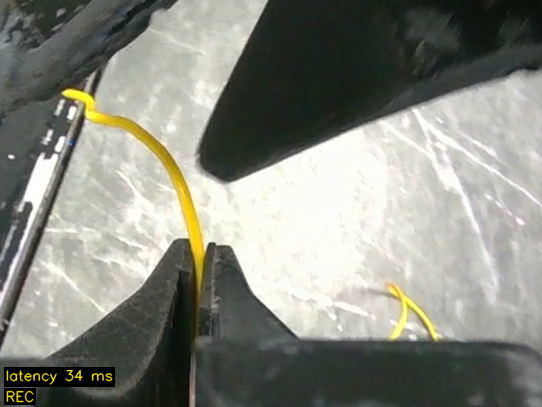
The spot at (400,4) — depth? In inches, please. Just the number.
5.5

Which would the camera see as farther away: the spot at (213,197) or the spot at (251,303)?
spot at (213,197)

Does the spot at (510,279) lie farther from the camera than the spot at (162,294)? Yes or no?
Yes.

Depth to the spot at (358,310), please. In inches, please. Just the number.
16.3

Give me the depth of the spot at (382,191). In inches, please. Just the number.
17.2

